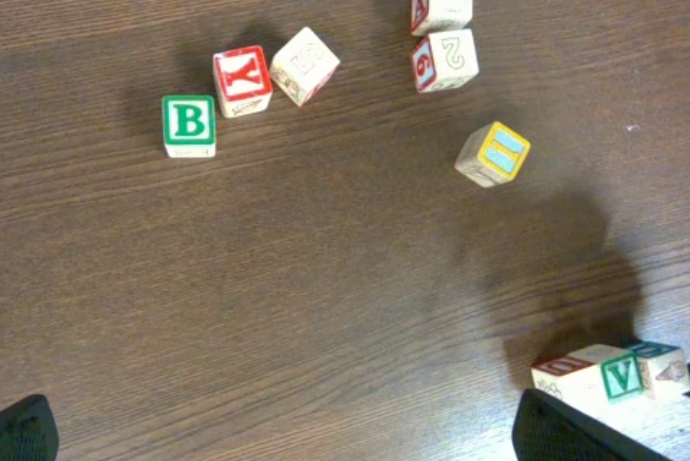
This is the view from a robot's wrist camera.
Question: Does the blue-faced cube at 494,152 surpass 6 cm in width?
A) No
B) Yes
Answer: A)

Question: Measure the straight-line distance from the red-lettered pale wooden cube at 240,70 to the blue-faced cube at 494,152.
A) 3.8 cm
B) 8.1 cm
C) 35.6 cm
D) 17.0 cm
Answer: D)

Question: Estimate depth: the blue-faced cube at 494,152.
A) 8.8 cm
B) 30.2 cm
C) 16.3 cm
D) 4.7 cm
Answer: B)

